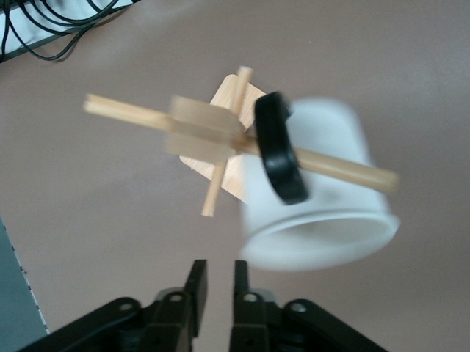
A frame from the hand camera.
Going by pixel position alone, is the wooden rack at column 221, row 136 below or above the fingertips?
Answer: Above.
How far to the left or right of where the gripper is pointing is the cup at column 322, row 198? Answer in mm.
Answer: Right 57 mm.
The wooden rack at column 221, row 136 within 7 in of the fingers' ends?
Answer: Yep.
